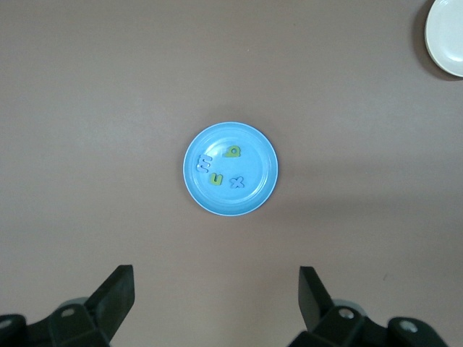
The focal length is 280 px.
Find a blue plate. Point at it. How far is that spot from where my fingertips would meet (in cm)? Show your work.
Where the fingertips would meet: at (216, 282), depth ≈ 16.4 cm
Blue plate: at (230, 163), depth ≈ 60.9 cm
Ahead = object depth − fingertip depth = 60.9 − 16.4 = 44.5 cm
Right of the fingertips ≈ 0.3 cm
Down from the fingertips ≈ -9.2 cm
Straight-line distance = √(ahead² + right² + down²) = √(44.5² + 0.3² + (-9.2)²) = 45.4 cm
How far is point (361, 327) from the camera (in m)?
0.10
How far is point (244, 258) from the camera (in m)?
0.64
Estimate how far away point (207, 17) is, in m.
0.58
